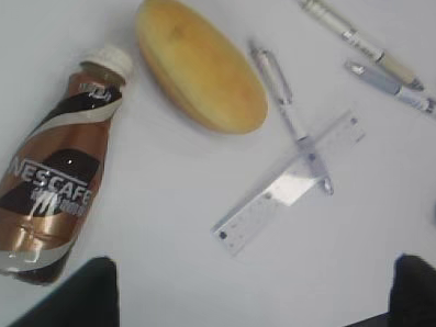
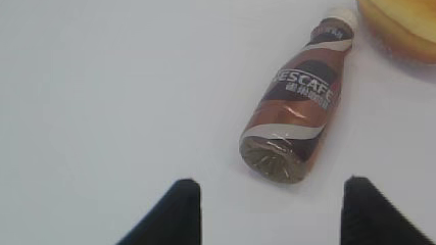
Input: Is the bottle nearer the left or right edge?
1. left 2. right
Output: 2
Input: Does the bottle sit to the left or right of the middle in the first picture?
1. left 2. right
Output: 1
